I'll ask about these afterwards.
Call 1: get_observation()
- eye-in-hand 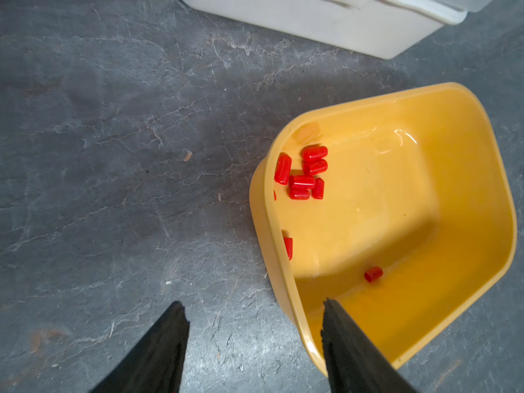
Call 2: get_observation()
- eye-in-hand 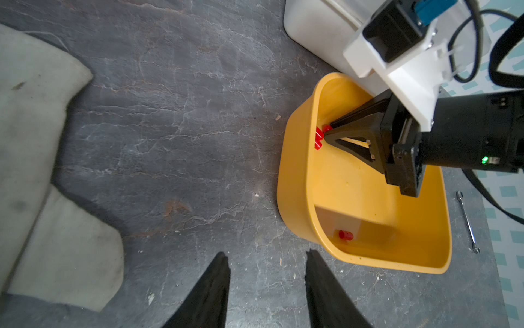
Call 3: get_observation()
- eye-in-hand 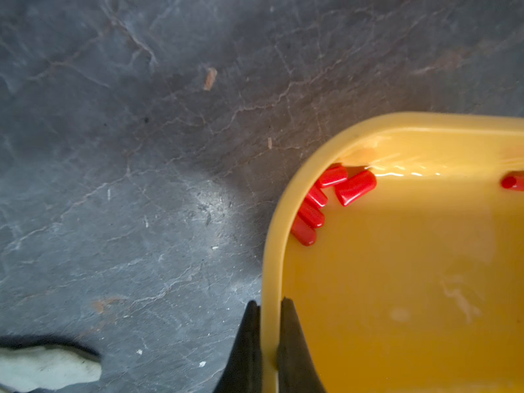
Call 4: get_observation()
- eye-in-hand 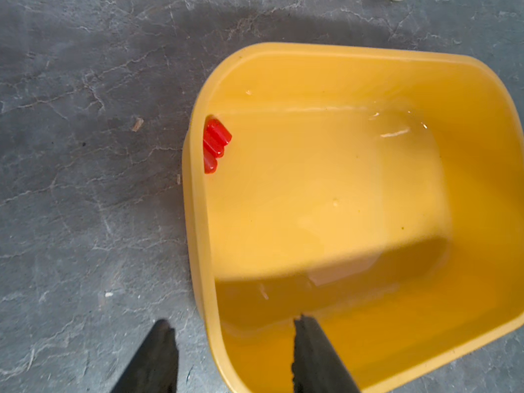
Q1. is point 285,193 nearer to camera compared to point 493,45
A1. Yes.

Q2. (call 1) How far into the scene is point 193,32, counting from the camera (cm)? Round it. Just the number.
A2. 18

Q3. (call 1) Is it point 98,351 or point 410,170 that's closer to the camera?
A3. point 98,351

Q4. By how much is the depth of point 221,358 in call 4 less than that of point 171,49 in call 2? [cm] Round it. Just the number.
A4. 3

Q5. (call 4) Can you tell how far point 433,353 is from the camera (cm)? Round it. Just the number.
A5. 20

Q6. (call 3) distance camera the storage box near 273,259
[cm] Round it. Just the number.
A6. 8

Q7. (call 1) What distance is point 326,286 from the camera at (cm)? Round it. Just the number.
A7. 21

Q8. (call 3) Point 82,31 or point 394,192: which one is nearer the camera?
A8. point 82,31

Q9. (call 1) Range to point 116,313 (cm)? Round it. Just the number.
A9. 14

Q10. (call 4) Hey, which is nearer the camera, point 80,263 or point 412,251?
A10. point 80,263

